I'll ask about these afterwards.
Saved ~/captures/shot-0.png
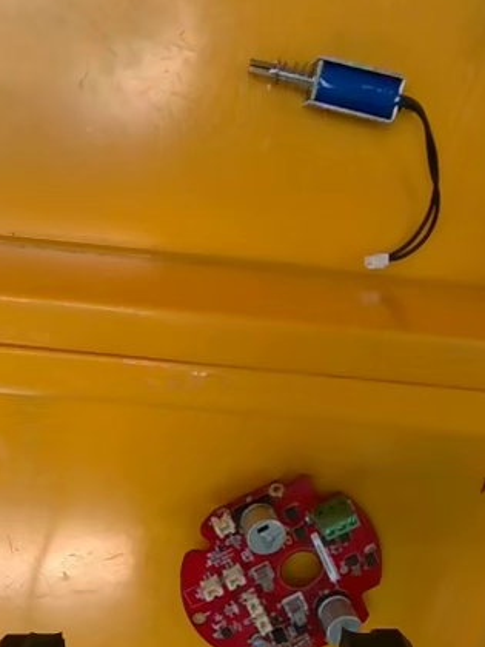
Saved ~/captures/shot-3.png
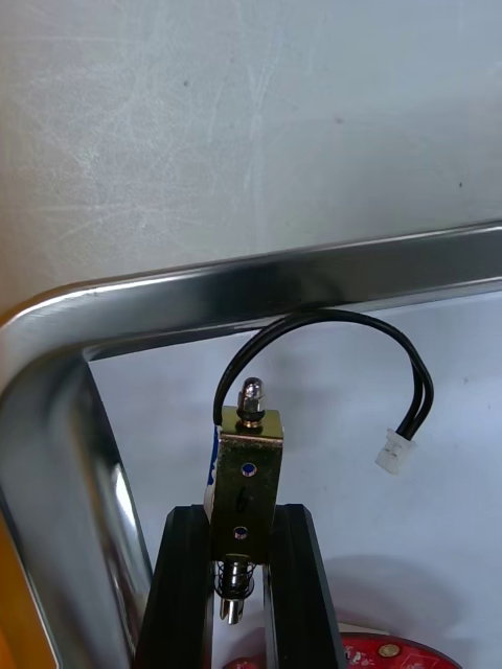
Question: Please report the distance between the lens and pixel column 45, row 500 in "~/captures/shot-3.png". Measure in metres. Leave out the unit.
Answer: 0.10

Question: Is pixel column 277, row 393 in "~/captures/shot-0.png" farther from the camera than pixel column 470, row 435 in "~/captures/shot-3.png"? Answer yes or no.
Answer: Yes

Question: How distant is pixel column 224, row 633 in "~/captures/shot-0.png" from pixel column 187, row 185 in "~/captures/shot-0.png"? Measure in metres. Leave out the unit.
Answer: 0.19

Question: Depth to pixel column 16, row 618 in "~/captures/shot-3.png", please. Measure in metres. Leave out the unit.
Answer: 0.10

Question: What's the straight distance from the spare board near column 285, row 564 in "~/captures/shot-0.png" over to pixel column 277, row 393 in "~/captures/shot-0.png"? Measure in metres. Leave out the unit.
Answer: 0.12

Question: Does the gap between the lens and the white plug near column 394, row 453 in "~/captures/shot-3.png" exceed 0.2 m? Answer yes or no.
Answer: No

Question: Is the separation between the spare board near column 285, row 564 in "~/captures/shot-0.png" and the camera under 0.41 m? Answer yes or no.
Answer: Yes

